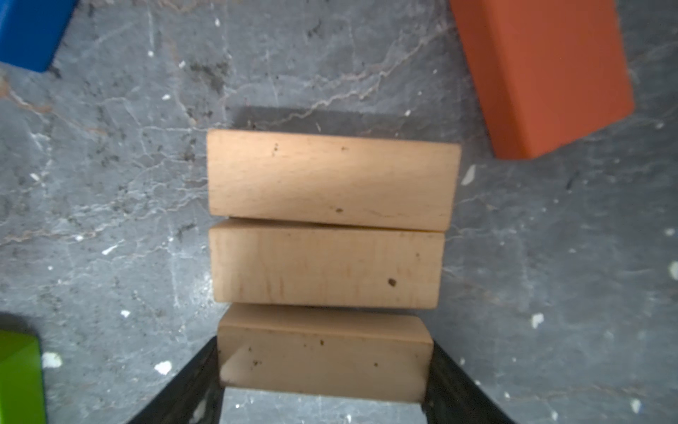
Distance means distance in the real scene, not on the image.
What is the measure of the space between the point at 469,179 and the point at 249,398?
0.404 feet

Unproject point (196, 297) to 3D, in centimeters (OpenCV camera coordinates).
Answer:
(-5.2, 3.2, 9.7)

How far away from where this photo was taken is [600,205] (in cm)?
8.4

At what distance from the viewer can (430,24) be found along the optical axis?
0.246 ft

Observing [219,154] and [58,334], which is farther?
[58,334]

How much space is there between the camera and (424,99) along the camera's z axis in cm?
7.9

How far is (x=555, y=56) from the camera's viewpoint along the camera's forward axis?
6.2 centimetres

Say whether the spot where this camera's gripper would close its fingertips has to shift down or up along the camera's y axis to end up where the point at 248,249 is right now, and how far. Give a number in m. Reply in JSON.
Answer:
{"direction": "up", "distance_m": 0.039}

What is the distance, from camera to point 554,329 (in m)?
0.094

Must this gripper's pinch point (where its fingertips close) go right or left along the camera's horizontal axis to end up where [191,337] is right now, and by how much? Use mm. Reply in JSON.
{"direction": "left", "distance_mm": 54}

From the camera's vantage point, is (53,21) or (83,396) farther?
(83,396)

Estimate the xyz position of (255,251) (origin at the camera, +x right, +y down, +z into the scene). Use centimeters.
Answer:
(-2.2, 1.2, 7.6)

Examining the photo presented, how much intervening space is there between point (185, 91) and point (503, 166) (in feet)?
0.369

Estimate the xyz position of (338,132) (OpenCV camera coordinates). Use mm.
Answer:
(5, -26, 82)

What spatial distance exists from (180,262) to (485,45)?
0.122 m

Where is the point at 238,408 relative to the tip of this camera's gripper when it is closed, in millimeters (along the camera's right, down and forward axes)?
(-37, 32, 12)

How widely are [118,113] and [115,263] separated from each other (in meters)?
0.054

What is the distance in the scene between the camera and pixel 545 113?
6.5cm

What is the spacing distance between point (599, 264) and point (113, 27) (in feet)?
0.615

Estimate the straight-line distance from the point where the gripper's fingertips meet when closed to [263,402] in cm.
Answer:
4.0

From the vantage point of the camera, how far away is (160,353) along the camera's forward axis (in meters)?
0.102

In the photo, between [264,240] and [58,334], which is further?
[58,334]

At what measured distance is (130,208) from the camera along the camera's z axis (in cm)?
9.0

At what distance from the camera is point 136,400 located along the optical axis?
108 mm
